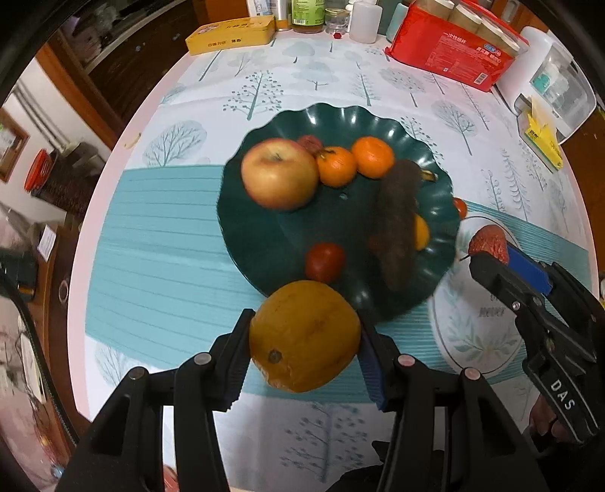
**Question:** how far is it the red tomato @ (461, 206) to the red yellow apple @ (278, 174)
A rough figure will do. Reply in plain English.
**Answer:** Looks like 8 inches.

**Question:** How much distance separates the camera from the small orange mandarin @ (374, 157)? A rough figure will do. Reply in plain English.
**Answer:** It's 8 inches away.

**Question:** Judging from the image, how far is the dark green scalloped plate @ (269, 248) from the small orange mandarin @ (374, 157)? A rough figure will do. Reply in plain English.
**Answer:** Roughly 5 inches.

